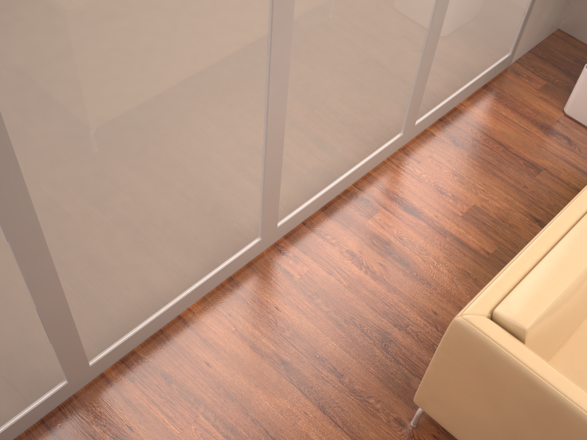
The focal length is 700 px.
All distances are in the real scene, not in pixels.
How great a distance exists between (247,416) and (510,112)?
2.37 meters

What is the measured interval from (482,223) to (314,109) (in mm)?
1153

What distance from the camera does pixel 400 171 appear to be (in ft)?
12.0

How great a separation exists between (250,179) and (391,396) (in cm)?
105

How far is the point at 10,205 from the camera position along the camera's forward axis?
6.31 ft

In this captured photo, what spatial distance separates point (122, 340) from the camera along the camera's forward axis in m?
2.79

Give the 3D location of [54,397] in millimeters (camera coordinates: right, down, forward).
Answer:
(-900, 669, 2641)

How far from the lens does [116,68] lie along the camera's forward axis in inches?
76.3

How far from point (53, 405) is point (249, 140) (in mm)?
1249

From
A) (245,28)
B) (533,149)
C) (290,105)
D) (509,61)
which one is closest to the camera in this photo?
(245,28)

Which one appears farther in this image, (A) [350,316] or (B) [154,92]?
(A) [350,316]

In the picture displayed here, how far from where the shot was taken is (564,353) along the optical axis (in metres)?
2.55

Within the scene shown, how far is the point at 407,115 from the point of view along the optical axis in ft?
11.7

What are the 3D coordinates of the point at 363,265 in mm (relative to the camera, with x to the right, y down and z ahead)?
(325, 210, 3262)

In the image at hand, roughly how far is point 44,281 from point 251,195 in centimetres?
95

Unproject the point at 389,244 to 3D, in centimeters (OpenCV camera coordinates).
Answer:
(46, 12, 335)

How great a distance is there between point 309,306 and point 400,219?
70 cm

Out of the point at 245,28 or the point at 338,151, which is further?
the point at 338,151

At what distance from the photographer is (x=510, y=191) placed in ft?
11.9

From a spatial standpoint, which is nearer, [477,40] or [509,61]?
[477,40]

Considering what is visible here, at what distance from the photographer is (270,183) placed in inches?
115

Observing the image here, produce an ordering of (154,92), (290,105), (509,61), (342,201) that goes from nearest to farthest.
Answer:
(154,92) < (290,105) < (342,201) < (509,61)

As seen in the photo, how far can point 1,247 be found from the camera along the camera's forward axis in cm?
200
